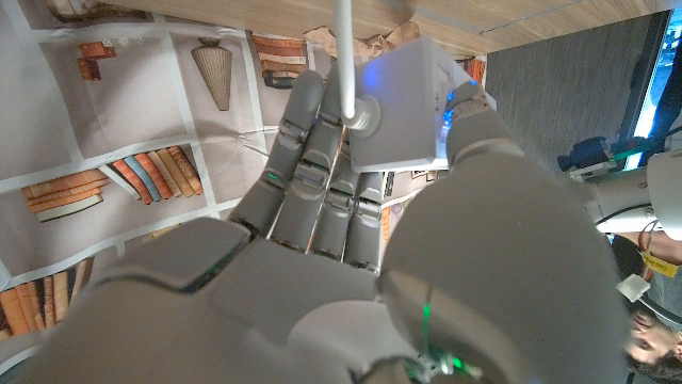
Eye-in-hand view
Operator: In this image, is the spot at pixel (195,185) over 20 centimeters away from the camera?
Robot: yes
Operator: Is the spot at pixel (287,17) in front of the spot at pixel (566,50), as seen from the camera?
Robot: yes
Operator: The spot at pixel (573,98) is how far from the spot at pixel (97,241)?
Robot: about 226.4 centimeters
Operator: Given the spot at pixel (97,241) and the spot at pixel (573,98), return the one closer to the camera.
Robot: the spot at pixel (97,241)
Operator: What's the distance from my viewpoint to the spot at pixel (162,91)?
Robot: about 48.3 centimeters
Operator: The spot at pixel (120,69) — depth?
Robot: about 44.0 centimeters
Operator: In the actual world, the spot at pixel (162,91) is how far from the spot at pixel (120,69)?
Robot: about 6.4 centimeters
